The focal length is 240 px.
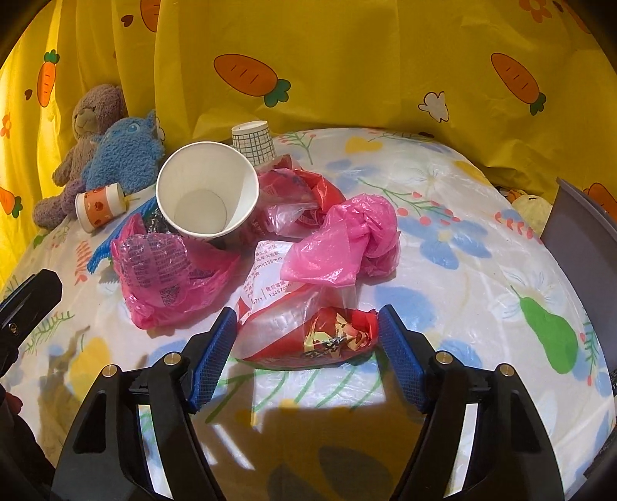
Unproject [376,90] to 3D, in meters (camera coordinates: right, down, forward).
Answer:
(0.116, -0.270, 0.318)

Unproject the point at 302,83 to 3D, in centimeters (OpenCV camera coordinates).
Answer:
(-0.8, -31.6, 36.2)

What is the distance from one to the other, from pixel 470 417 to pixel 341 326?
10.2 centimetres

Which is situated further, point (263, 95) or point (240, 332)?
point (263, 95)

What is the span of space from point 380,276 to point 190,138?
0.404 meters

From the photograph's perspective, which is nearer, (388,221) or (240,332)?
(240,332)

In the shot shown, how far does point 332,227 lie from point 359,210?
2.4 cm

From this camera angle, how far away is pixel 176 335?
5.85 inches

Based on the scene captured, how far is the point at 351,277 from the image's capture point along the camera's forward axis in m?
0.119

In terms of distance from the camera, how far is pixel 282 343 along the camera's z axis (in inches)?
4.36

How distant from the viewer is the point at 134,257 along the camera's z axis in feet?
0.373

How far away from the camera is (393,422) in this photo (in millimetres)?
99

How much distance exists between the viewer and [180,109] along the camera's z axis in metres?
0.321

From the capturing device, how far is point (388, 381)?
0.118m

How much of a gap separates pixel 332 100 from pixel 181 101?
0.271 m

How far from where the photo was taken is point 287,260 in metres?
0.127

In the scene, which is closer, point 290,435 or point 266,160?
point 290,435

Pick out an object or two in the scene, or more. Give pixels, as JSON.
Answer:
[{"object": "small yellow toy", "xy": [532, 206]}, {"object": "green-grid paper cup", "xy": [208, 193]}]
